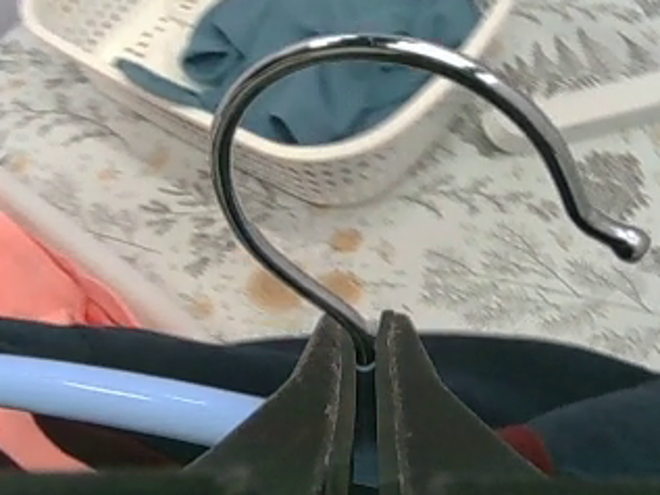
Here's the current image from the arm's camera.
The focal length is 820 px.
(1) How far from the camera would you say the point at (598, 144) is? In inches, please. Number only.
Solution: 22.3
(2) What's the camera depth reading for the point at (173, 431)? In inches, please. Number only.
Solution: 6.0
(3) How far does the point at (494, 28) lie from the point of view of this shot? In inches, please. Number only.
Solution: 20.8
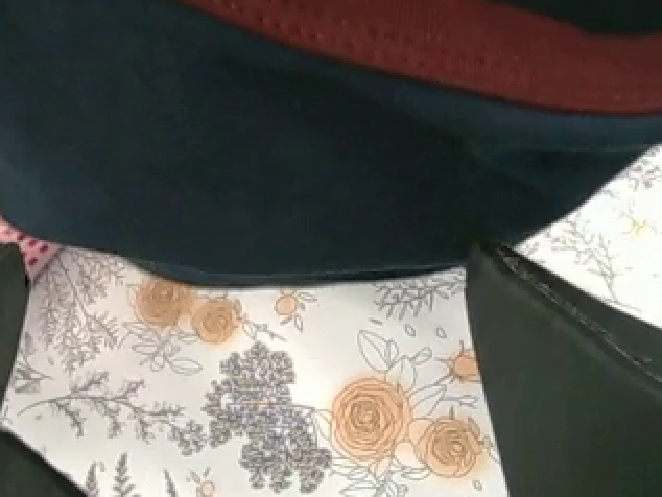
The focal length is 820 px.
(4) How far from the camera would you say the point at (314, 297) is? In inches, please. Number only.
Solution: 17.7
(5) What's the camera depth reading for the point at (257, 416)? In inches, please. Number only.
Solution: 17.1
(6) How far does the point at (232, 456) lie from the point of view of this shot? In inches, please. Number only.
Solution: 16.9
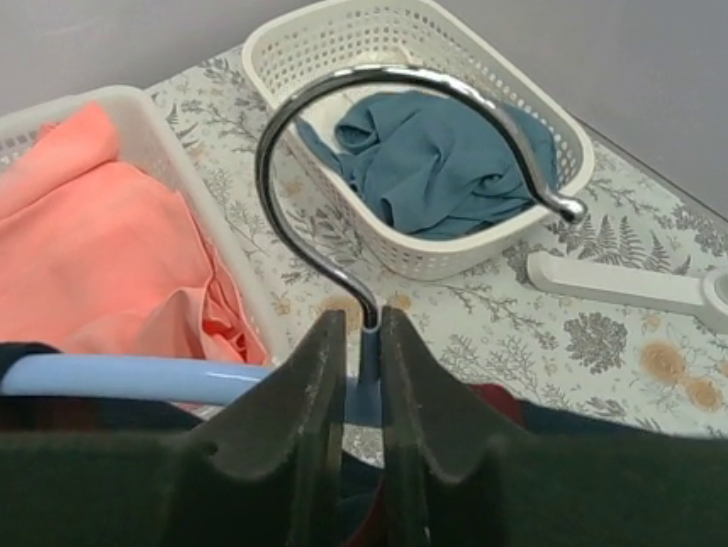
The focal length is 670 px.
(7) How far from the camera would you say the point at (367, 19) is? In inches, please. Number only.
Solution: 29.9
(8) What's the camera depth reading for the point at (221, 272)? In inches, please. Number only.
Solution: 20.4
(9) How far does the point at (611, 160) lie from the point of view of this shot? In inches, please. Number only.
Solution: 28.7
